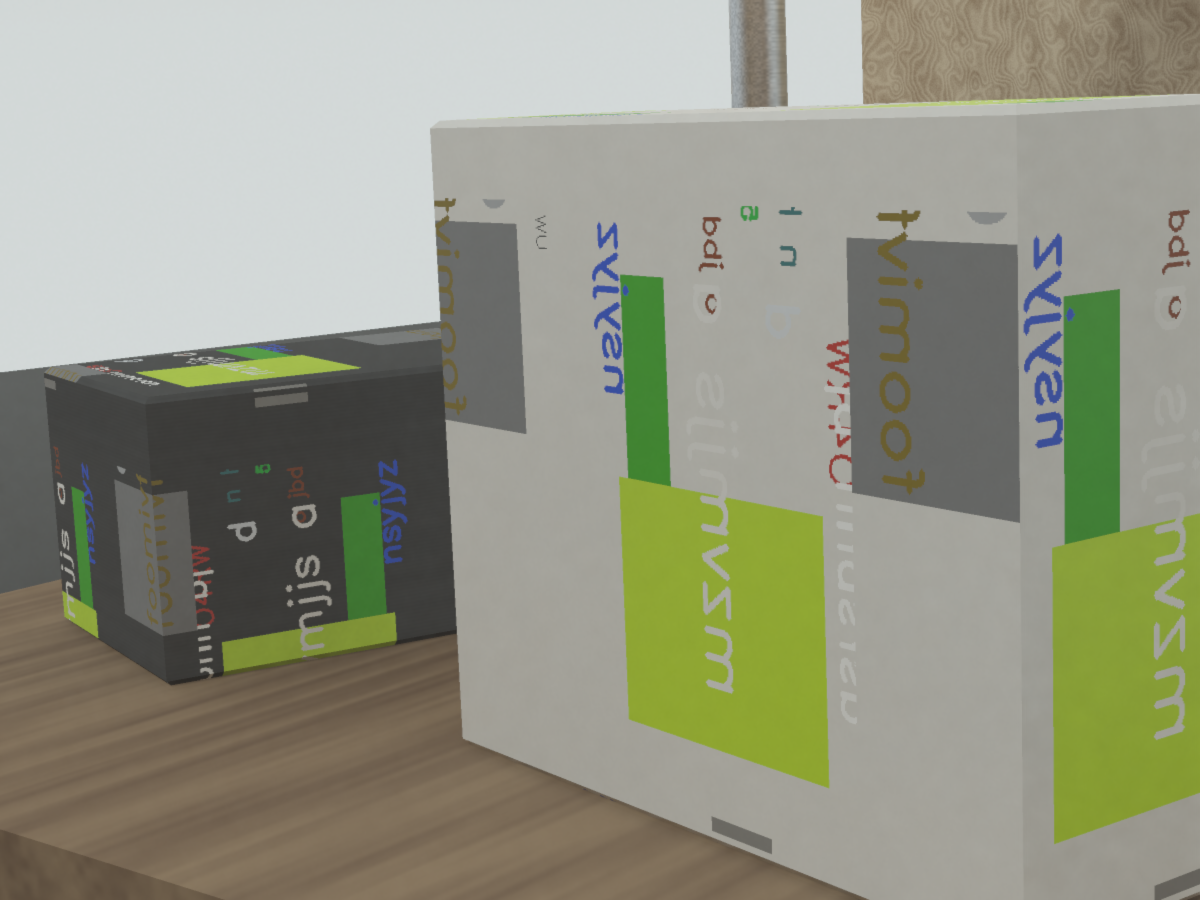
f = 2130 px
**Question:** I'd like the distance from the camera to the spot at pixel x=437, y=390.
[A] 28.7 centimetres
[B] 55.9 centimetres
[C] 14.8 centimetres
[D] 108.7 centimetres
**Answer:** [A]

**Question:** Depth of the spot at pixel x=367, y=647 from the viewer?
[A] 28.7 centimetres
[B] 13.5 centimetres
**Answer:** [A]

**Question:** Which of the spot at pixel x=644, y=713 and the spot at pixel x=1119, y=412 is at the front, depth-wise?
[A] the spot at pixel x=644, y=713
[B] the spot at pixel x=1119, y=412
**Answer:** [B]

